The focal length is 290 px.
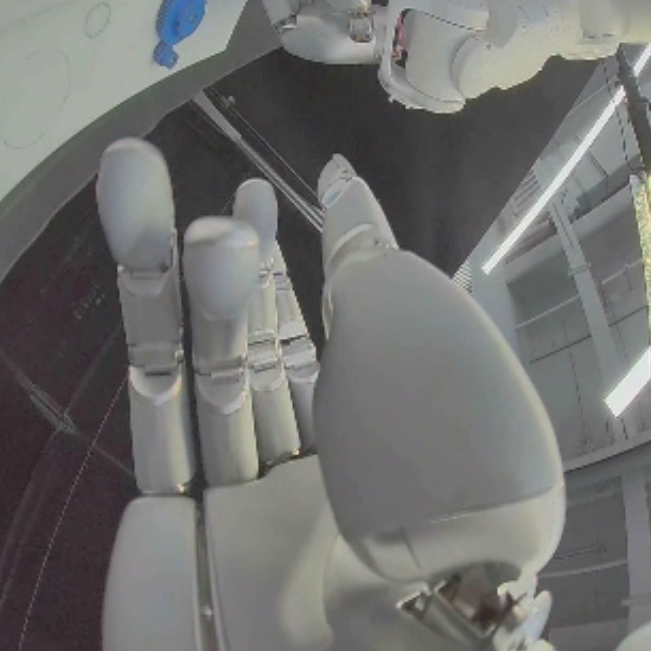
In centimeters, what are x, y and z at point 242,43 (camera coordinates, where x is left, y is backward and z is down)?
(15.6, -39.0, -38.4)

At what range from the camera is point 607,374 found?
4.573ft

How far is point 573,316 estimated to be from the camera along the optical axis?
2.015m

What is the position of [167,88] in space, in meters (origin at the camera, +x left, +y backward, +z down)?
(0.209, -0.285, -0.233)

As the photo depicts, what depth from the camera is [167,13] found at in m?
0.175

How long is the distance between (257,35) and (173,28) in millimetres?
305

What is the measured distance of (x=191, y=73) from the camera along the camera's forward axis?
316mm

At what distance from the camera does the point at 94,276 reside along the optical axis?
621 millimetres

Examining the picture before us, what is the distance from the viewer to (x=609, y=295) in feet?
5.899

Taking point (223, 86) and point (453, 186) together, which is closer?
point (223, 86)

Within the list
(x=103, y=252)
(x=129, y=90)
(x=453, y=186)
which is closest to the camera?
(x=129, y=90)

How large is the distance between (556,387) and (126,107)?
293.5cm

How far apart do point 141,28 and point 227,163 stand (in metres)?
0.614

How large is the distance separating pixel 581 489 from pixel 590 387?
3.054 ft

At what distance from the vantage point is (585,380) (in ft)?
5.983

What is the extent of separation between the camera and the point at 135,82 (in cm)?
21.7

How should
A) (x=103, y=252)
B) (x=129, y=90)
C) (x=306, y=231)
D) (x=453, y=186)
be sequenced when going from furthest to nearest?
1. (x=453, y=186)
2. (x=306, y=231)
3. (x=103, y=252)
4. (x=129, y=90)

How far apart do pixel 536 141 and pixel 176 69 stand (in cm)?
150.3

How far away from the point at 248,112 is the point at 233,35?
0.564 metres

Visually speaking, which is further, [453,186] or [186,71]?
[453,186]

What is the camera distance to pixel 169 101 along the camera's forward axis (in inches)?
12.42

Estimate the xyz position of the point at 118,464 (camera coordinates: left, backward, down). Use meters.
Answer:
(0.539, -0.621, 0.301)
